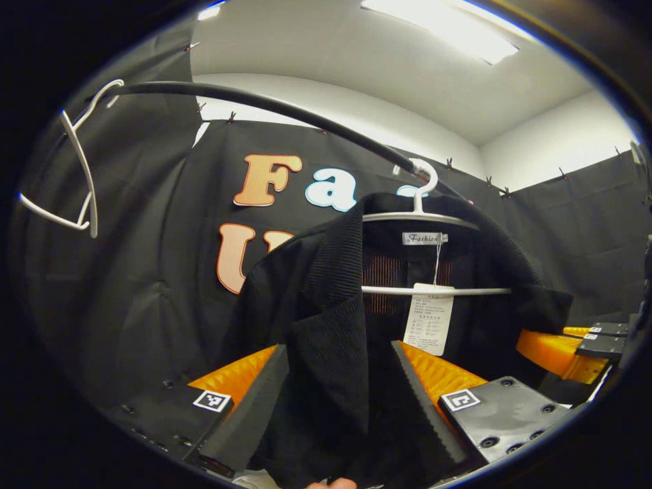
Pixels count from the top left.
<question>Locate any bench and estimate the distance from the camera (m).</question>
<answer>No bench in this image</answer>
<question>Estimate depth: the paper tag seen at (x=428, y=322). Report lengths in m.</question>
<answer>Roughly 0.201 metres</answer>
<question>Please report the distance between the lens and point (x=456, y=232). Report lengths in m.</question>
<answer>Roughly 0.219 metres</answer>
